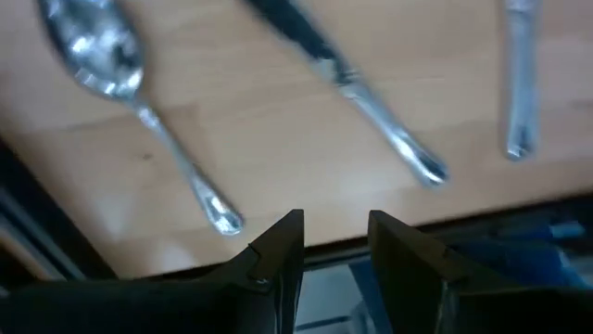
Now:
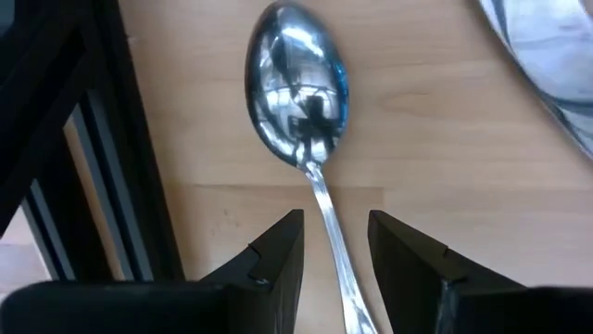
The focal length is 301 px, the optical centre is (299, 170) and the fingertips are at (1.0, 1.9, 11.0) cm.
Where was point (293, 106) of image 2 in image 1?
[99, 48]
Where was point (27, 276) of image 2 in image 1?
out of view
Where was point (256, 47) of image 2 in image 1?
[45, 1]
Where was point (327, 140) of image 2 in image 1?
[135, 75]
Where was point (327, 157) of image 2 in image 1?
[138, 88]
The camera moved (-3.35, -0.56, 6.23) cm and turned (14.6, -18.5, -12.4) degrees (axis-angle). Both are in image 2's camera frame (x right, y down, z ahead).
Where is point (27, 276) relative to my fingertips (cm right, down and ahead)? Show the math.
In image 1: out of view, so can't triangulate
Depth by eye ≈ 21.0 cm
Right of the camera ≈ -19.2 cm
Down from the camera ≈ 7.5 cm
From the fingertips = (right, down, depth) - fingertips = (-19.2, 7.5, 21.0) - (1.0, 1.9, 11.0) = (-20.2, 5.6, 10.0) cm
Between the fingers? no
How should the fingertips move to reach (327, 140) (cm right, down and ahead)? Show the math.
In image 1: (135, 75)
Lens distortion: small
With the camera's turn undone = (135, 75) rotated by (-14.6, 18.5, 12.4) degrees = (263, 142)
Shift in x = 263 - 327 = -64 px
Pixels from centre = 263 - 299 = -36 px
Depth = (focal length × move right - pixels from centre × move ahead) / shift = (301 × (-3.35) - (-36) × 6.23) / (-64) = (-1008.35 - (-224.28)) / (-64) = -784.07 / (-64) = 12.3 cm
Right of the camera = (x - centre x) × depth / focal length = (327 - 299) × 12.3 / 301 = 1.1 cm
Down from the camera = (y - centre y) × depth / focal length = (140 - 170) × 12.3 / 301 = -1.2 cm
From the fingertips = (right, down, depth) - fingertips = (1.1, -1.2, 12.3) - (1.0, 1.9, 11.0) = (0.1, -3.1, 1.3) cm
Between the fingers? no
